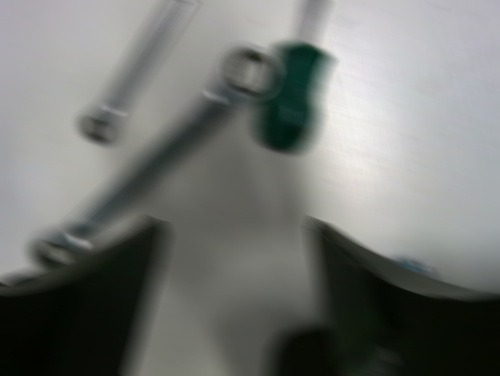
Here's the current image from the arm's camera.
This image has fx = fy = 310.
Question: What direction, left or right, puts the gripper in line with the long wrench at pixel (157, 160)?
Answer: left

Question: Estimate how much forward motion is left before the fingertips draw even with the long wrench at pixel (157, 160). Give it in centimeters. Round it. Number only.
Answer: 7

